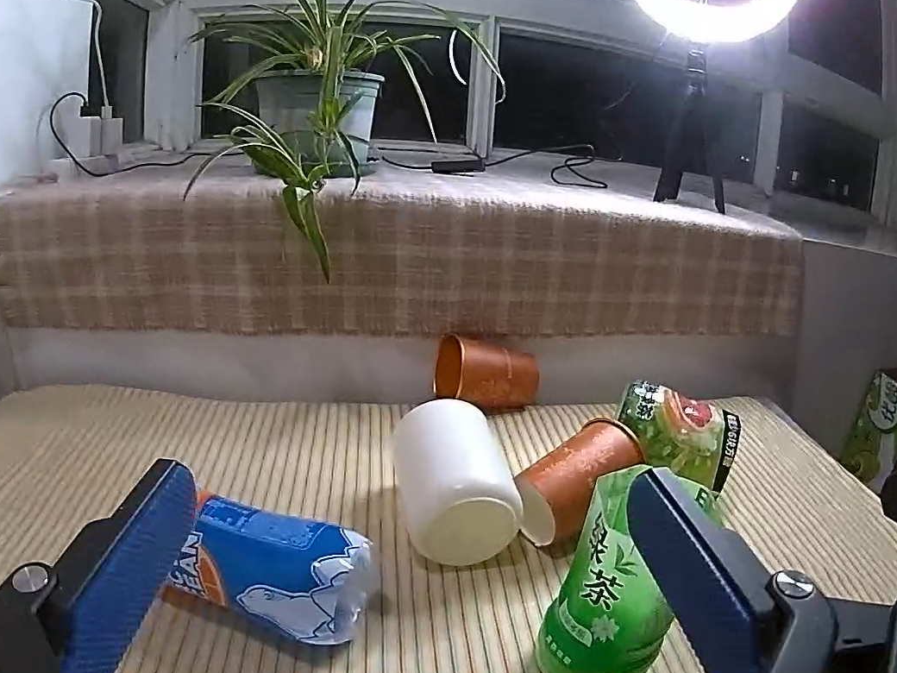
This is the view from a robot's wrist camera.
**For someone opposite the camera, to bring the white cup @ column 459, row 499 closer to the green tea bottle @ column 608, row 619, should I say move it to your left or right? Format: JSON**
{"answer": "left"}

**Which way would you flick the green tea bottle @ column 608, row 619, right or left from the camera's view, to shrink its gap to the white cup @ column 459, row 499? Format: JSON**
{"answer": "left"}

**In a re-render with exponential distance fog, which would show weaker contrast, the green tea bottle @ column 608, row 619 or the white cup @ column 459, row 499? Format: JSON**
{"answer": "the white cup"}

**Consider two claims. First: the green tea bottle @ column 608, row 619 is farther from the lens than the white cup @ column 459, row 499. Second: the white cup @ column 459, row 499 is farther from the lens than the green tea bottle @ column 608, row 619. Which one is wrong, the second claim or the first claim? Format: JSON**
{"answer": "the first claim"}

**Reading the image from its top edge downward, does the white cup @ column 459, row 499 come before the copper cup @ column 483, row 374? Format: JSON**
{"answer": "no"}

